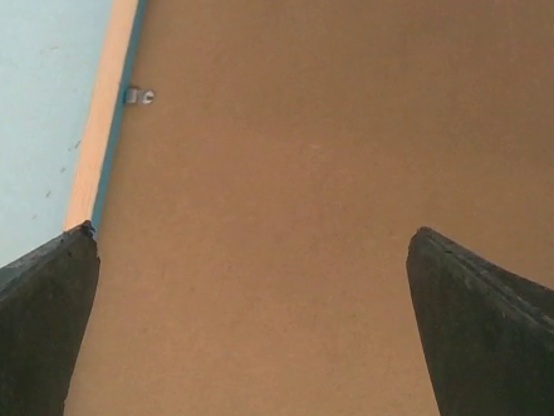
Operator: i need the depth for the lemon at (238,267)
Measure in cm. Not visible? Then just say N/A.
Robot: N/A
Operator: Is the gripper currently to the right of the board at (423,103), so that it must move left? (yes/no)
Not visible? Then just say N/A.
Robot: no
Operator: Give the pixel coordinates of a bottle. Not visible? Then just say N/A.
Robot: N/A
